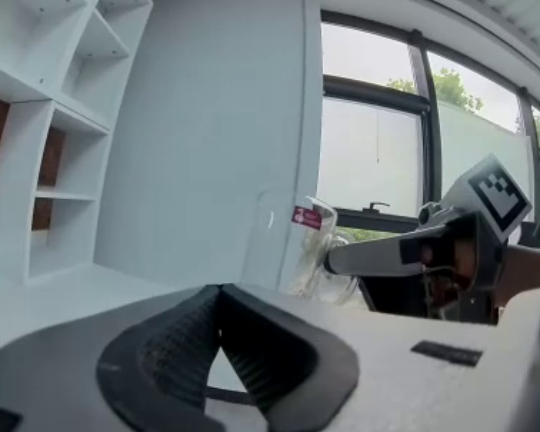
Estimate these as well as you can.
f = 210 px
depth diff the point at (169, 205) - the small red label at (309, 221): 749 millimeters
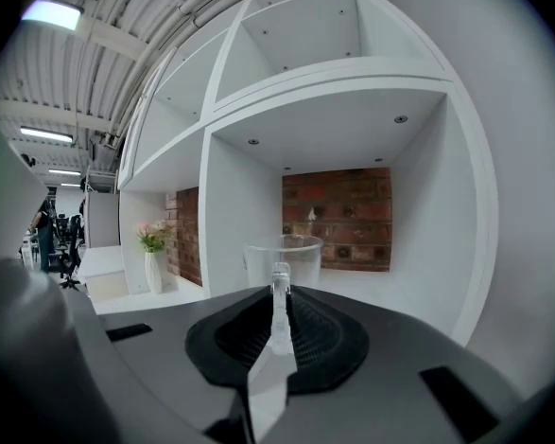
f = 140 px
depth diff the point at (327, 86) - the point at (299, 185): -325 millimeters
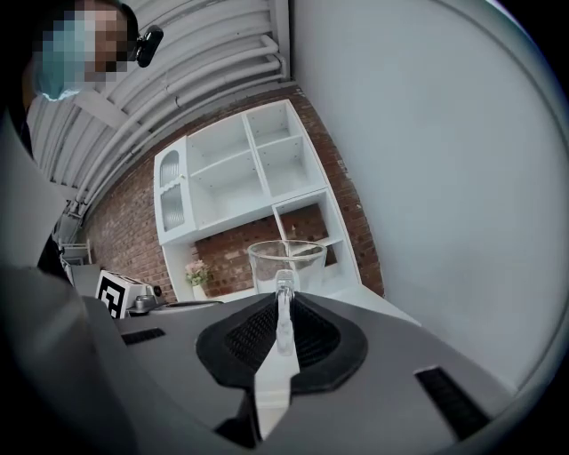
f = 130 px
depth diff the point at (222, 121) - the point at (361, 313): 601 millimeters
